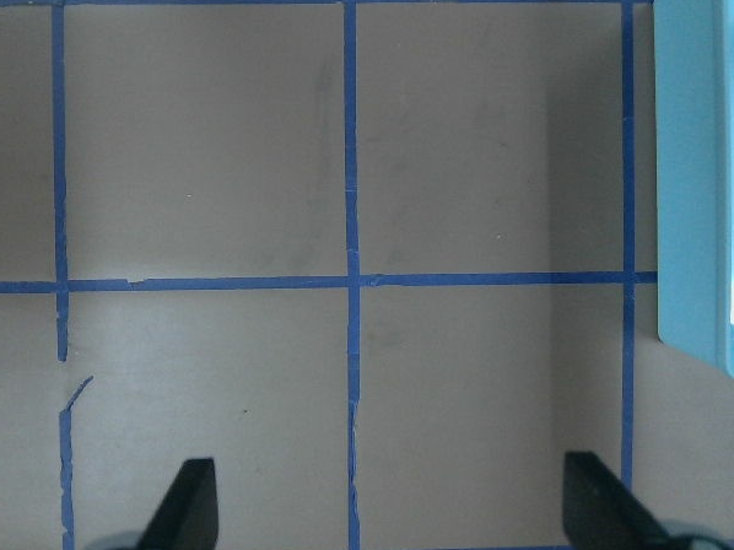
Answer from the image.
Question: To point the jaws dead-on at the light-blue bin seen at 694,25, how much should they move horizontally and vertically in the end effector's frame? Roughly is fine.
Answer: Move the gripper 25 cm right and 21 cm up.

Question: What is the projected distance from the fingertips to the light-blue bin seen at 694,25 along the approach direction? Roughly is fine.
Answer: 28 cm along the approach axis.

